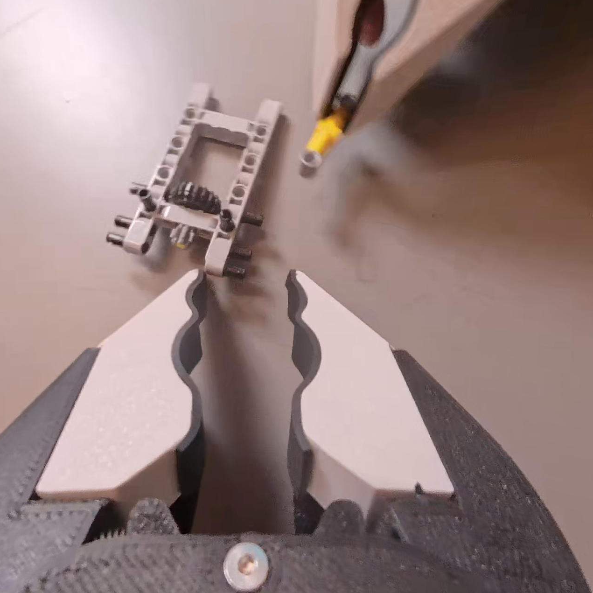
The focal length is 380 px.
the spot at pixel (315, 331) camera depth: 4 inches.
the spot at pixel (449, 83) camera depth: 7 inches.
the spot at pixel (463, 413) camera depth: 3 inches.
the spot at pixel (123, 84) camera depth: 7 inches.
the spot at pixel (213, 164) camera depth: 7 inches.
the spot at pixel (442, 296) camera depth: 6 inches.
